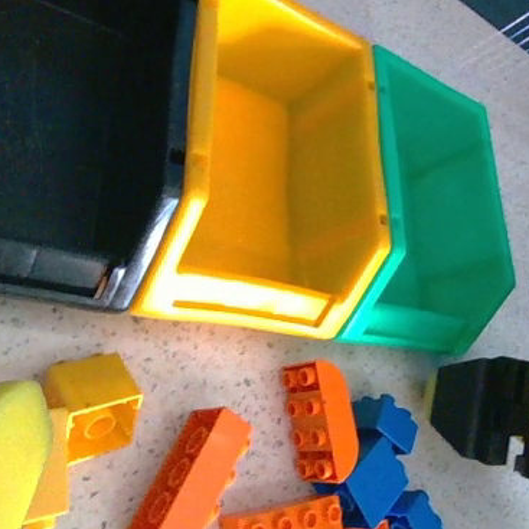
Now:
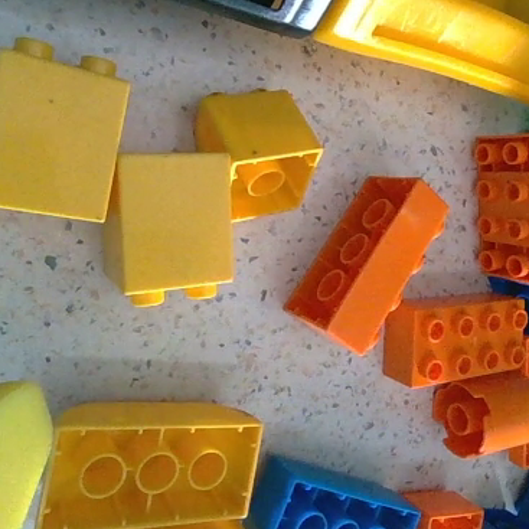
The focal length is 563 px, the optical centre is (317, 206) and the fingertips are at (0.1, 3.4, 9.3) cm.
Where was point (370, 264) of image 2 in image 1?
[187, 483]
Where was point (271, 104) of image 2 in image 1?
[102, 364]
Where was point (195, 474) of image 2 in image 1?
out of view
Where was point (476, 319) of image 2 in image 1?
[294, 518]
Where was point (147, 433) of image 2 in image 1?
out of view
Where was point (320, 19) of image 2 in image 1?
[131, 301]
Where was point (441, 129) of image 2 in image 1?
[252, 364]
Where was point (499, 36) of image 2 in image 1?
[268, 295]
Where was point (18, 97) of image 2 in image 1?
out of view
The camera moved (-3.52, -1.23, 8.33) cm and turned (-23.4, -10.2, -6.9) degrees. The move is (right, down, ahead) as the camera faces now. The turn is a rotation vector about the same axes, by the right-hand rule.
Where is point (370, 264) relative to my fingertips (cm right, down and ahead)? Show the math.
In image 1: (187, 483)
Lens distortion: small
With the camera's turn undone = (187, 483) rotated by (23.4, 10.2, 6.9) degrees = (283, 221)
Disparity in x = 283 - 370 = -87 px
Pixels from centre = 283 - 317 = -34 px
Depth = (focal length * move right - pixels from centre * move ahead) / disparity = (563 * (-3.52) - (-34) * 8.33) / (-87) = (-1981.76 - (-283.22)) / (-87) = -1698.54 / (-87) = 19.5 cm
Right of the camera = (x - centre x) * depth / focal length = (370 - 317) * 19.5 / 563 = 1.8 cm
Down from the camera = (y - centre y) * depth / focal length = (264 - 206) * 19.5 / 563 = 2.0 cm
From the fingertips = (right, down, depth) - fingertips = (1.8, 2.0, 19.5) - (0.1, 3.4, 9.3) = (1.7, -1.4, 10.2) cm
Would closing now pinch that exact spot? no
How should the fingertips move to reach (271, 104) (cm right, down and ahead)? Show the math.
In image 1: (102, 364)
Lens distortion: small
With the camera's turn undone = (102, 364) rotated by (23.4, 10.2, 6.9) degrees = (212, 108)
Disparity in x = 212 - 271 = -59 px
Pixels from centre = 212 - 317 = -105 px
Depth = (focal length * move right - pixels from centre * move ahead) / disparity = (563 * (-3.52) - (-105) * 8.33) / (-59) = (-1981.76 - (-874.65)) / (-59) = -1107.11 / (-59) = 18.8 cm
Right of the camera = (x - centre x) * depth / focal length = (271 - 317) * 18.8 / 563 = -1.5 cm
Down from the camera = (y - centre y) * depth / focal length = (104 - 206) * 18.8 / 563 = -3.4 cm
From the fingertips = (right, down, depth) - fingertips = (-1.5, -3.4, 18.8) - (0.1, 3.4, 9.3) = (-1.6, -6.8, 9.5) cm
Would closing now pinch that exact spot? no
